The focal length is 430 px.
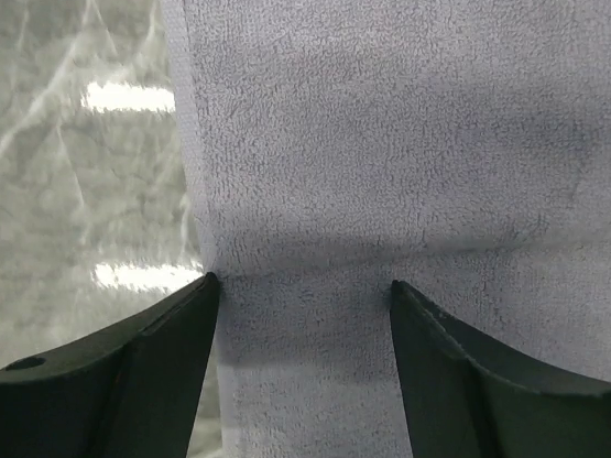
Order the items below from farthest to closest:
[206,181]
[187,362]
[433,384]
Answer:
[206,181], [187,362], [433,384]

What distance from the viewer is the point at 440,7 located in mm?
132

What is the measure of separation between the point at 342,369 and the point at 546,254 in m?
0.08

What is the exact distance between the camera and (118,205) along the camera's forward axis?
149 millimetres

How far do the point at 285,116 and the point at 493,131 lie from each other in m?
0.07

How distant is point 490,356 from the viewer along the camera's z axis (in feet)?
0.27

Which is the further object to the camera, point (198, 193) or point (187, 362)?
point (198, 193)

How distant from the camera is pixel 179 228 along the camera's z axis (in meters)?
0.15

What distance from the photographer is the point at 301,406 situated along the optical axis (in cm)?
16.2

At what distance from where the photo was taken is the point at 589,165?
142 mm

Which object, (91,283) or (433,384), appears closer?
(433,384)

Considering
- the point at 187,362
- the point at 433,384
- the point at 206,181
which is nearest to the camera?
the point at 433,384

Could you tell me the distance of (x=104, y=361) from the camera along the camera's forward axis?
76 mm

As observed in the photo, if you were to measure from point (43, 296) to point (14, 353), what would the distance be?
0.03m

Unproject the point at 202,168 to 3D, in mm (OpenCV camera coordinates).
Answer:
(-34, -20, 145)

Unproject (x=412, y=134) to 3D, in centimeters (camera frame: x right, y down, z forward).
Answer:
(3.5, -3.1, 14.1)

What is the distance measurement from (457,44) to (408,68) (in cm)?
1.7

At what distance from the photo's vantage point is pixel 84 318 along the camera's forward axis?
0.519ft

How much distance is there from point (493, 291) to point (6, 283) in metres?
0.17

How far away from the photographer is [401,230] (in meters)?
0.15

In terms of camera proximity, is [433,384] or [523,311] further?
[523,311]

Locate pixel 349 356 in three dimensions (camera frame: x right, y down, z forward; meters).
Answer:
(0.016, 0.047, 0.157)

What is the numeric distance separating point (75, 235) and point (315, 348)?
3.68 inches
